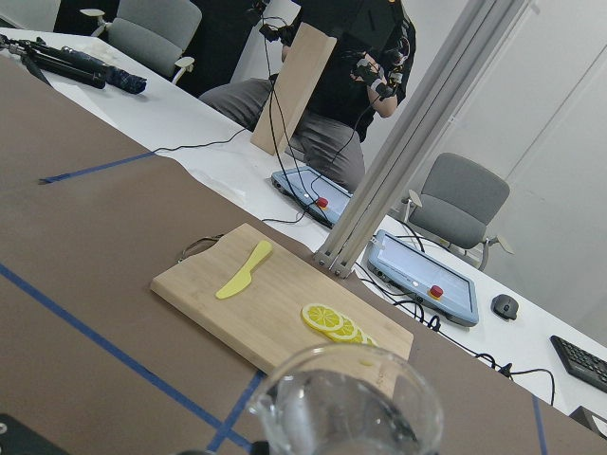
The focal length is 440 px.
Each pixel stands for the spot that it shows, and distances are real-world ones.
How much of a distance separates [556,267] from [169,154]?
7.601ft

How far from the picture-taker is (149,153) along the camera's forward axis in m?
0.82

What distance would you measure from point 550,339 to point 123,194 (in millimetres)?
1153

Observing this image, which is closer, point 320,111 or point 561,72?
point 320,111

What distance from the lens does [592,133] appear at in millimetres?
2239

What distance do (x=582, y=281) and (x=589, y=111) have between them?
3.115 ft

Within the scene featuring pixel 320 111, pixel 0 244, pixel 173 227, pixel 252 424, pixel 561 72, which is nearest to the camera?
pixel 252 424

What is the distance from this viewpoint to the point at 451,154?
228.7 centimetres

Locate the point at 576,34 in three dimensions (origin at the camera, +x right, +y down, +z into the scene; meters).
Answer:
(1.319, -0.931, 2.118)

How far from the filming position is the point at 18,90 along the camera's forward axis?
0.80 meters

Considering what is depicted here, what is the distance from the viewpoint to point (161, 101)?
1358 mm

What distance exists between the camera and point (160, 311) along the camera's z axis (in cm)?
51.8

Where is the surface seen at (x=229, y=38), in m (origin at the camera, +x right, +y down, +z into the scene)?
(-0.431, -1.072, 2.501)

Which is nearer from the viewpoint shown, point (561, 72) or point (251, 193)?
point (251, 193)

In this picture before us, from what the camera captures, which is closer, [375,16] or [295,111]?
[375,16]

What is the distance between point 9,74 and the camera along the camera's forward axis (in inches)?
32.74

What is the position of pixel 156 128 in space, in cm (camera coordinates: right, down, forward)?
(-40.0, -26.5, 118.8)

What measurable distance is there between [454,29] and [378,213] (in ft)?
0.92

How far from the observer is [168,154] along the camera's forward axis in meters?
1.09

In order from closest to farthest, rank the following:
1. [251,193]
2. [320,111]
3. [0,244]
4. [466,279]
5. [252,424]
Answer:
1. [252,424]
2. [0,244]
3. [251,193]
4. [466,279]
5. [320,111]

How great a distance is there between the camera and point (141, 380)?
43.4 centimetres

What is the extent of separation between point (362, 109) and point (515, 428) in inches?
51.17

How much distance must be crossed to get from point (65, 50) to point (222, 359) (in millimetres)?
1100
